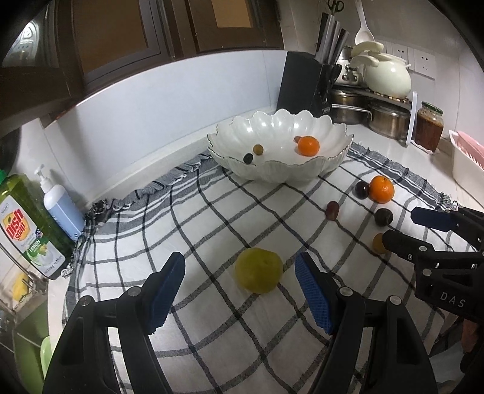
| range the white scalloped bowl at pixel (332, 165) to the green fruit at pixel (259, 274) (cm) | 20.9 |
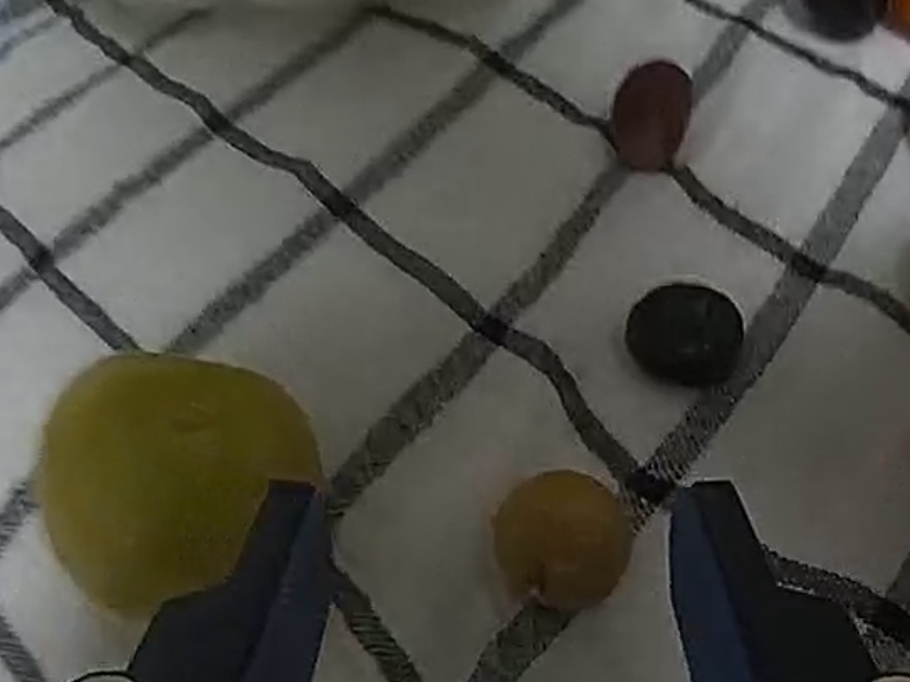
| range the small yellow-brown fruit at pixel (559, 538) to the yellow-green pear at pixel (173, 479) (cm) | 6.0 |
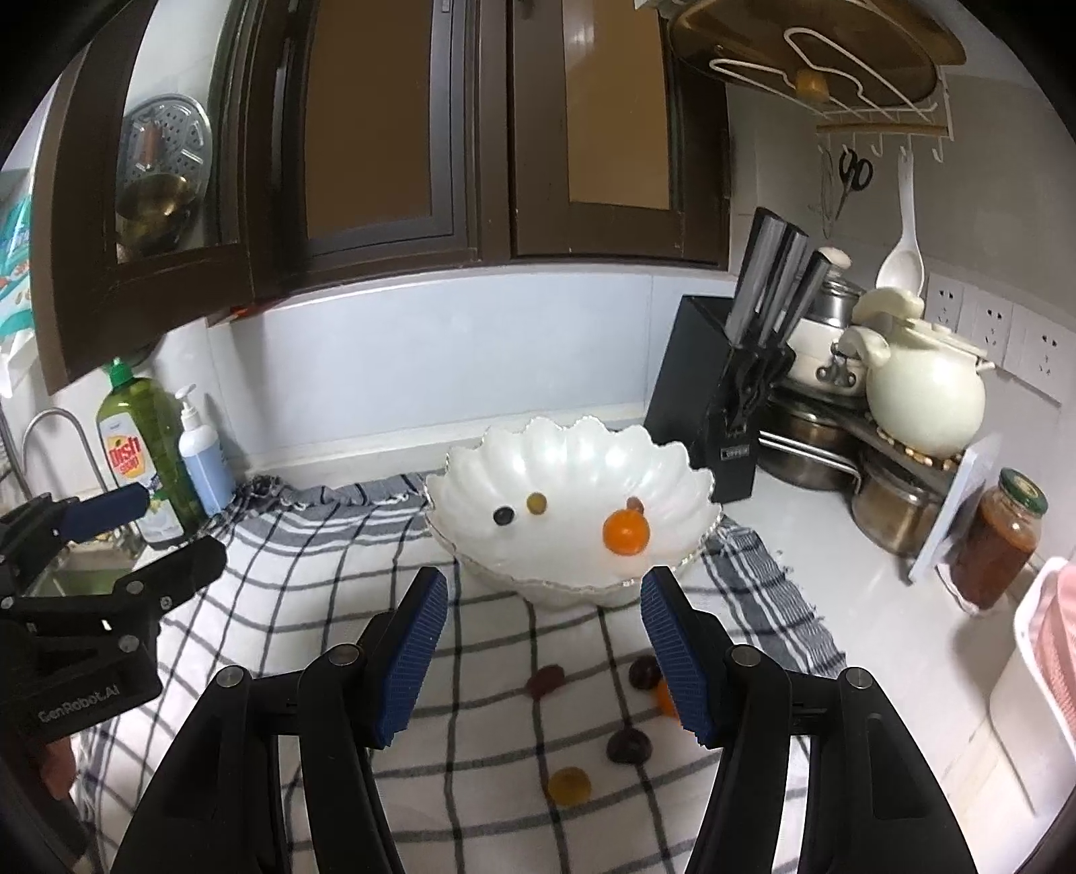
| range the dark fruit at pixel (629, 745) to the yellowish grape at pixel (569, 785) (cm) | 4.6 |
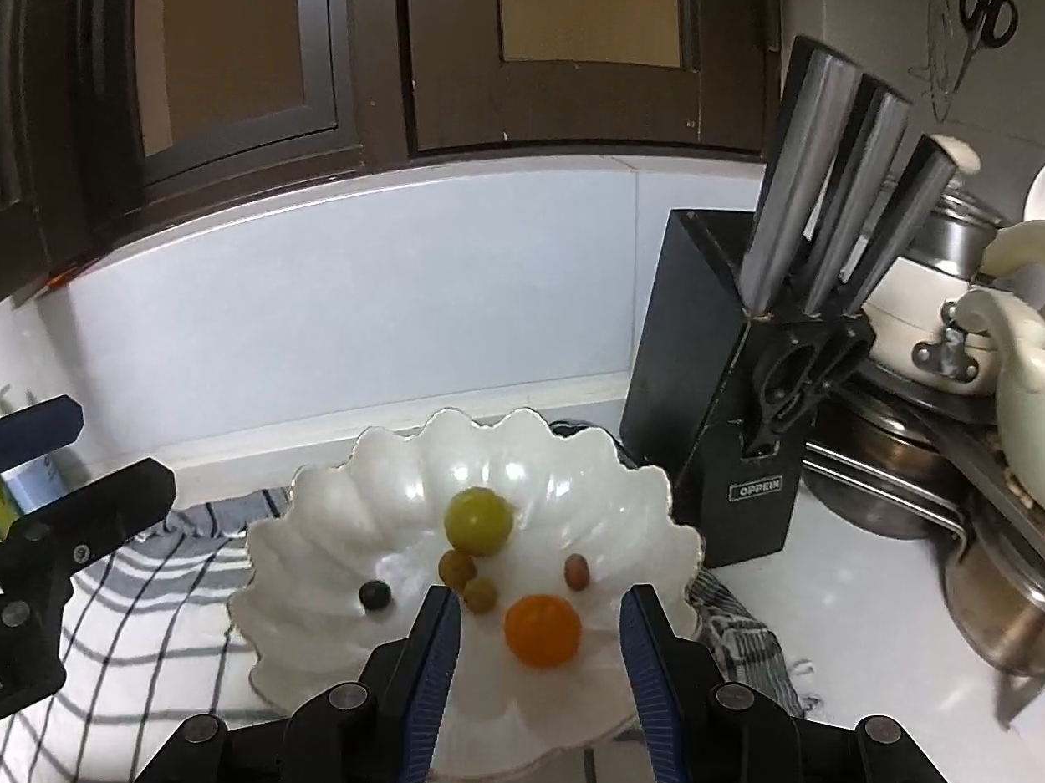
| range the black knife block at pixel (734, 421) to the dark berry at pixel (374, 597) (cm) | 25.6 |
